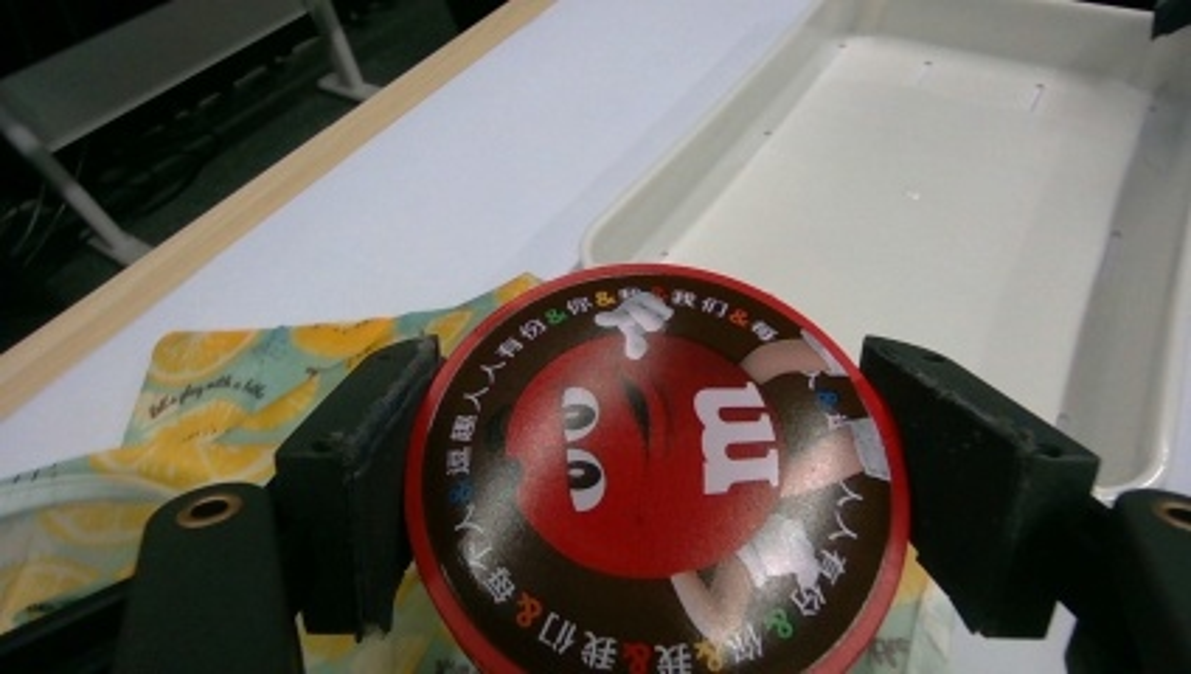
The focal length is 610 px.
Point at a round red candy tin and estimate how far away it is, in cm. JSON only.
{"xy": [655, 490], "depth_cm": 7.4}
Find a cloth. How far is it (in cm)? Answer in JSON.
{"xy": [237, 383], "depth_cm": 25.4}
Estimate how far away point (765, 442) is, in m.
0.077
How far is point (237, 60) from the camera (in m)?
1.805
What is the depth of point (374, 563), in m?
0.071
